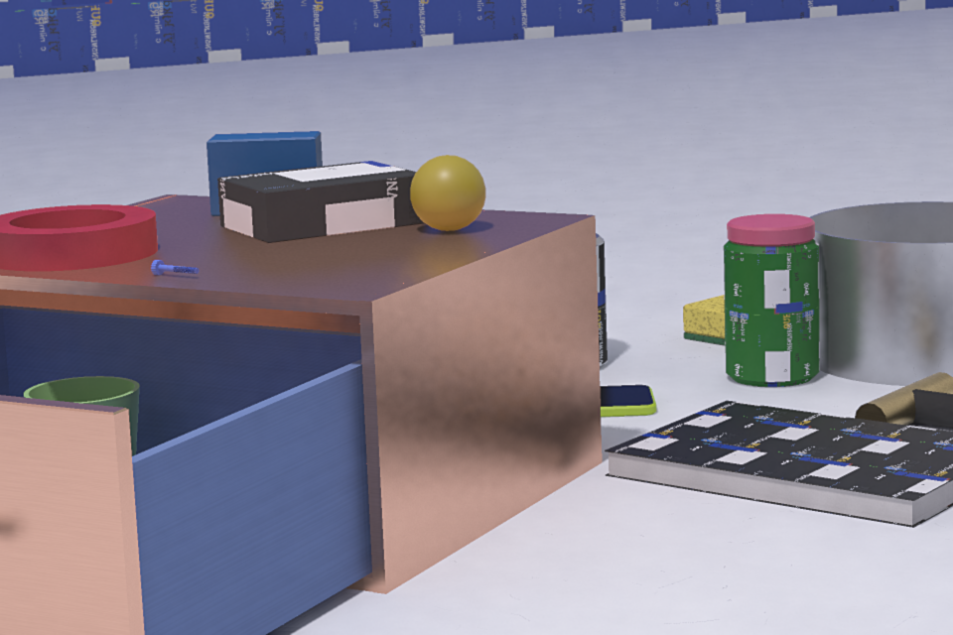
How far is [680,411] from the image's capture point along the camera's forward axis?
177.0 cm

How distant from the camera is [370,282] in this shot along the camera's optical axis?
1.395 meters

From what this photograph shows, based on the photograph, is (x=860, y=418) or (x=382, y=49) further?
(x=382, y=49)

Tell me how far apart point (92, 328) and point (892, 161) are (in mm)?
1671

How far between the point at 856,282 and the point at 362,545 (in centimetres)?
60.3

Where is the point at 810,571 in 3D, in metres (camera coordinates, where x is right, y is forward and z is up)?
(0.200, 1.385, -0.152)

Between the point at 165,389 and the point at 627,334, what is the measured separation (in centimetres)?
62.4

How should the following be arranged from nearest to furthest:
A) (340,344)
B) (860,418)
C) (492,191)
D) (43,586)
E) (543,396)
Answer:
(43,586) → (340,344) → (543,396) → (860,418) → (492,191)

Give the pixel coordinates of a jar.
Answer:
[771, 300]

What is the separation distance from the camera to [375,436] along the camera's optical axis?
4.440 ft

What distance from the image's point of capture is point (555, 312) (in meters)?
1.553

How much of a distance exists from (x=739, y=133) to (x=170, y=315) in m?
1.679

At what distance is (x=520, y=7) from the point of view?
4.867m

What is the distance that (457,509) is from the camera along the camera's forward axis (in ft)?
4.744

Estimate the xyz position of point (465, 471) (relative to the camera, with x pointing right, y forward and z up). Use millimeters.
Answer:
(-7, 1452, -97)

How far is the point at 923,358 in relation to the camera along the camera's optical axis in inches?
71.31

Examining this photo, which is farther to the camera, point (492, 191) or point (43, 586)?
point (492, 191)

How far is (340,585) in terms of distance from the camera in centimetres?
135.5
